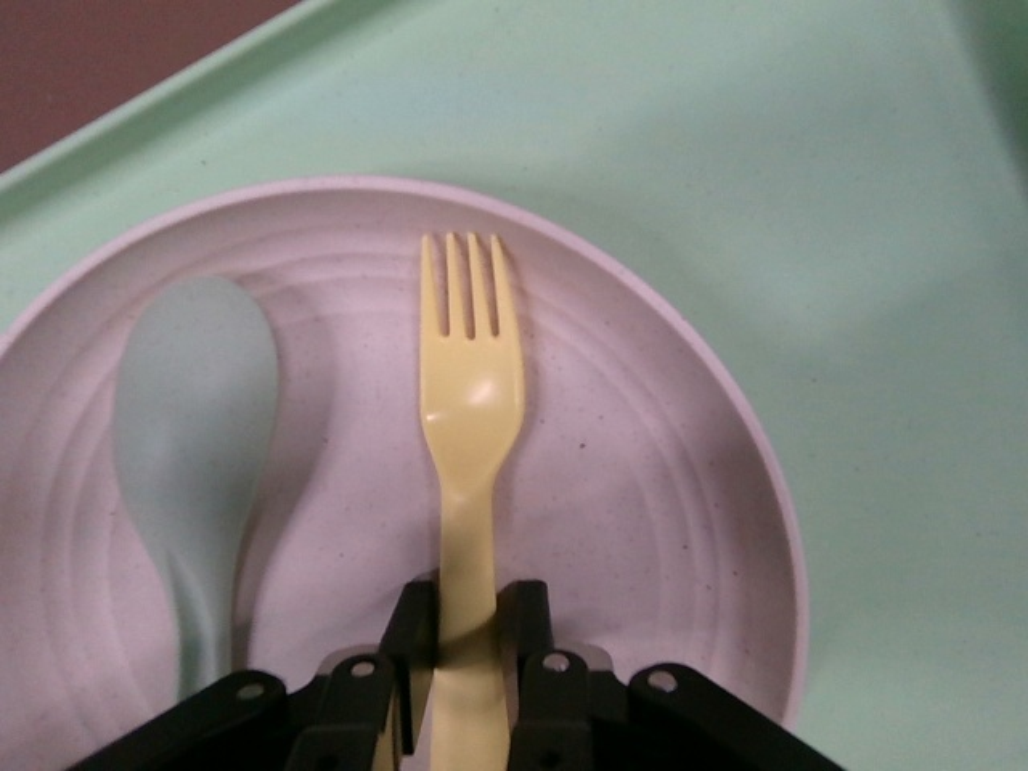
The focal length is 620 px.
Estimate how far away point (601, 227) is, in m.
0.15
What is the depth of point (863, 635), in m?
0.16
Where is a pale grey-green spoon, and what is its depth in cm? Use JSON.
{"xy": [191, 402], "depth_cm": 13.1}
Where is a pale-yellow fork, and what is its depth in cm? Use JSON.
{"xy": [471, 386], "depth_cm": 14.4}
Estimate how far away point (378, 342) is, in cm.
15.2
